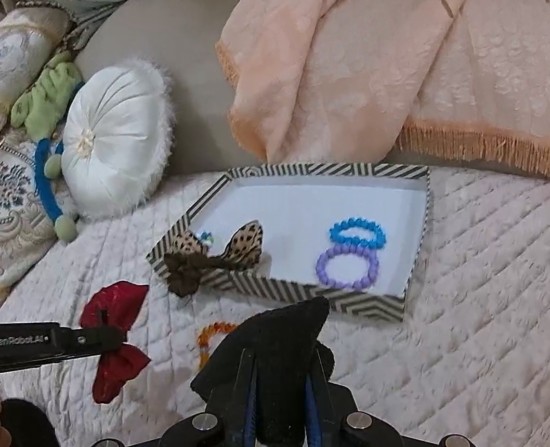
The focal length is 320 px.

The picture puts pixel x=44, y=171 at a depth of 70.9 cm.
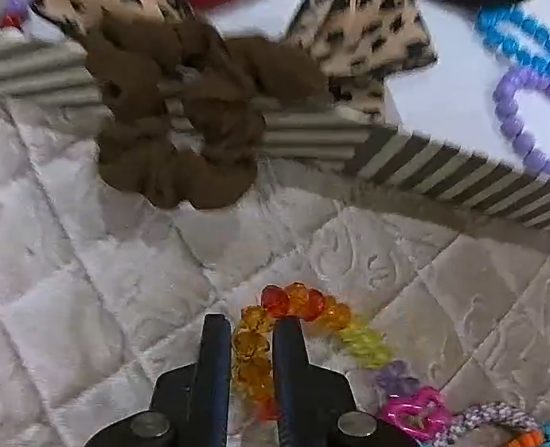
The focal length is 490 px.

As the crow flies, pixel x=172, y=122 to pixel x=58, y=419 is 9.0 cm.
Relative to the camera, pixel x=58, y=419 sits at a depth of 12.1 cm.
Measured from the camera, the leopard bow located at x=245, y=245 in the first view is 37.1 cm away.
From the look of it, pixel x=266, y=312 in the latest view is 14.5 cm from the camera.
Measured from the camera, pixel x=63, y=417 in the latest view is 12.2 cm away.
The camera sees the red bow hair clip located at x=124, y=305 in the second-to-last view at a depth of 23.1 cm.
